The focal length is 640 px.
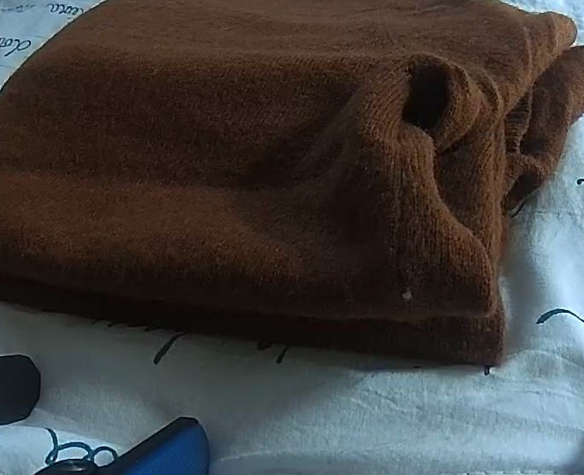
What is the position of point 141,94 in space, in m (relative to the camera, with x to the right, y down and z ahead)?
(-0.051, -0.047, 0.207)

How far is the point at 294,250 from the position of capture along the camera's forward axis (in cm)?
15.1

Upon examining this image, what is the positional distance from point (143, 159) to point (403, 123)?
0.274ft

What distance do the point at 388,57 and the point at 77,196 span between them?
10.2 centimetres

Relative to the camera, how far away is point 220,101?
0.20 m

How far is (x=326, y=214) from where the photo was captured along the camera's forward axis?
158mm

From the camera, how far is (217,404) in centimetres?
15.3

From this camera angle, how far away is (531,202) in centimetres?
19.6

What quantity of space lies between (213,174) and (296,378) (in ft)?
0.22

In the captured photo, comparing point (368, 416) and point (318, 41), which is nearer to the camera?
point (368, 416)

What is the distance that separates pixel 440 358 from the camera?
15.1 centimetres

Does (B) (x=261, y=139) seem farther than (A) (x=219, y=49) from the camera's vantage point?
No

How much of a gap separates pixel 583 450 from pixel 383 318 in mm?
55

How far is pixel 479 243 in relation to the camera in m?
0.14

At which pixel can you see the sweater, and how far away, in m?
(219,166), 0.190 m

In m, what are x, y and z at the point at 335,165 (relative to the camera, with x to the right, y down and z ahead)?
(0.011, -0.019, 0.168)

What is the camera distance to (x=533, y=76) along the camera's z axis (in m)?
0.21

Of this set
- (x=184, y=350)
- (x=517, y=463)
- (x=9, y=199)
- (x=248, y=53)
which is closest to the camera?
(x=517, y=463)
